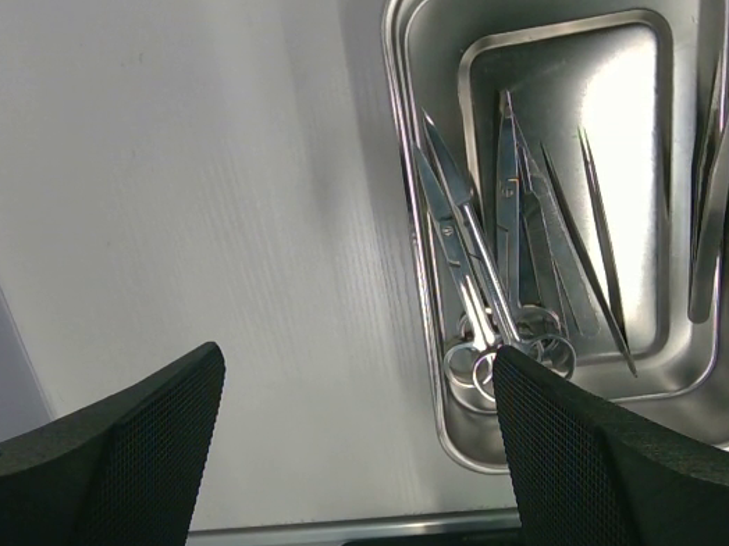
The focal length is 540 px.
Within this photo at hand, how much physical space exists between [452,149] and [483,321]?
9.1 centimetres

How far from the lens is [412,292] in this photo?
294mm

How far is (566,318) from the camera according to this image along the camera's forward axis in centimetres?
28.5

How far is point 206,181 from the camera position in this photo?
0.28 meters

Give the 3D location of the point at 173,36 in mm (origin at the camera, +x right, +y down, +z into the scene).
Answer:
(-93, -115, 264)

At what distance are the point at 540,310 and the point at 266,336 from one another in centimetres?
15.1

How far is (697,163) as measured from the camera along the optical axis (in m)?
0.26

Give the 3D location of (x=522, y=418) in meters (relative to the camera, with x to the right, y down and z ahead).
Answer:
(0.036, 0.033, 0.122)

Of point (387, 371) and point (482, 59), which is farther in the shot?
point (387, 371)

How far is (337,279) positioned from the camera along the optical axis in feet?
0.97

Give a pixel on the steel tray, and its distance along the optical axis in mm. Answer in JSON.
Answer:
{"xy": [486, 25], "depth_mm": 250}

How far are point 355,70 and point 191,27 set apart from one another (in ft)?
0.27

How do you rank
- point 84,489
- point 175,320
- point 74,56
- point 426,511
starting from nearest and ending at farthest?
point 84,489
point 74,56
point 175,320
point 426,511

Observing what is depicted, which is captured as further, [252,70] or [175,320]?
[175,320]

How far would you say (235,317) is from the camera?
1.008 feet

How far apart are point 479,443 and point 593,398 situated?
0.20 m

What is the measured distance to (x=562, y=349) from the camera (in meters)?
0.29

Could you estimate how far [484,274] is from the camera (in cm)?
27.9
